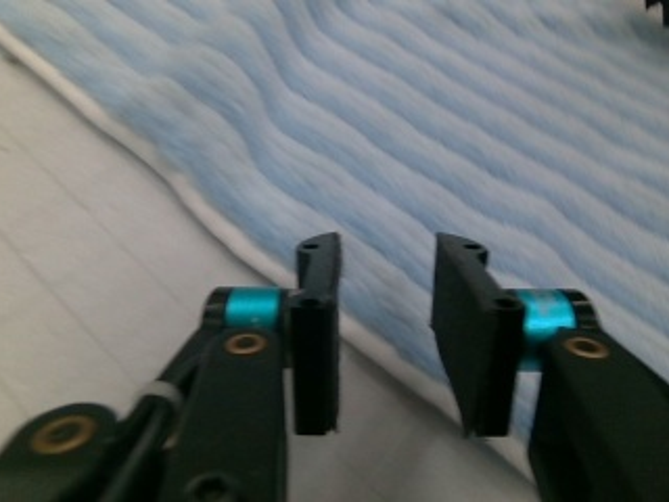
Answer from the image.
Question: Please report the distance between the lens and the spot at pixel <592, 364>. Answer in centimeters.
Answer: 6.4

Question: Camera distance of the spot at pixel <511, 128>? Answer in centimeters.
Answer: 17.6

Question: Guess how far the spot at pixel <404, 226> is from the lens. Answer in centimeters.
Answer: 13.9

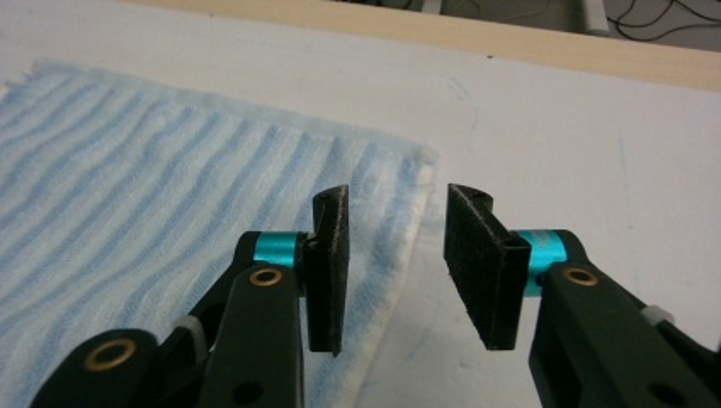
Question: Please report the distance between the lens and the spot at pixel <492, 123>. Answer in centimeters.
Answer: 19.3

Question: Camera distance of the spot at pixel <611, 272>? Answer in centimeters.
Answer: 14.4

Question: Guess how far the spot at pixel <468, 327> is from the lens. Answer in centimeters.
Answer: 13.4

